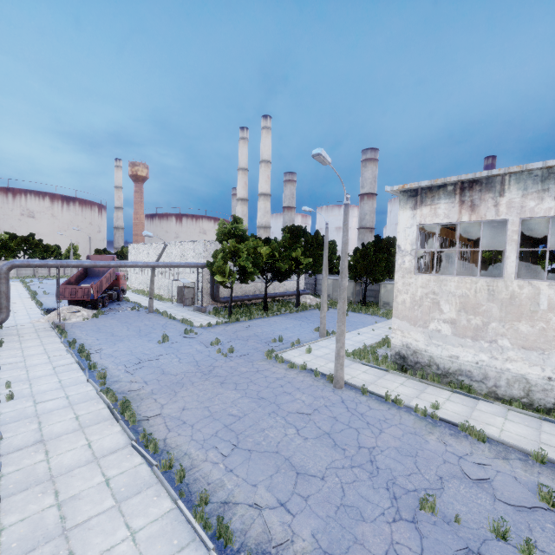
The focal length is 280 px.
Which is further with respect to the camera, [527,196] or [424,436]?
[527,196]

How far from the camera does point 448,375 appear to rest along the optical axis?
1371 centimetres

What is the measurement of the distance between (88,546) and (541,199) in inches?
700

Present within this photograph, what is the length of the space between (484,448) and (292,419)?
20.8ft

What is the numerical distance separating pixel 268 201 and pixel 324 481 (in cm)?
5009

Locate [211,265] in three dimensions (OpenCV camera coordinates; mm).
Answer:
(-6858, -1210, 28688)

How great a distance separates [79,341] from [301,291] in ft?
93.9

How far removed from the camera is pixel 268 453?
854 centimetres

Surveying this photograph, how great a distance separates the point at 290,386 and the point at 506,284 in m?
10.6

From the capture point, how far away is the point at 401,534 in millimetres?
6102

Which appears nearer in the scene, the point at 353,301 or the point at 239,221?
the point at 239,221

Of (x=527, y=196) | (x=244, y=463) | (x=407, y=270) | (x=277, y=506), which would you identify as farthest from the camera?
(x=407, y=270)

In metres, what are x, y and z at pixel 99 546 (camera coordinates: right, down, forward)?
(-3.63, 5.49, 5.66)

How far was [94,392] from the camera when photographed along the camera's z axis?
471 inches

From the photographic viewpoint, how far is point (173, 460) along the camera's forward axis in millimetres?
7789

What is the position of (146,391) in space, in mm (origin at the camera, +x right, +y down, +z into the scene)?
(-5770, 5008, 12188)

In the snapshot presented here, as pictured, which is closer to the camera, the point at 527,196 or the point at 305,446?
the point at 305,446

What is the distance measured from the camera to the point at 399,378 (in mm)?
14375

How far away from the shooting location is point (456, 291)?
13.4 metres

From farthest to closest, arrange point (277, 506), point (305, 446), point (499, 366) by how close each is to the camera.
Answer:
point (499, 366) → point (305, 446) → point (277, 506)

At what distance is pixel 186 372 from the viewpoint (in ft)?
47.0

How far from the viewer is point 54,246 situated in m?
73.6

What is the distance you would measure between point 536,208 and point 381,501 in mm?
12419
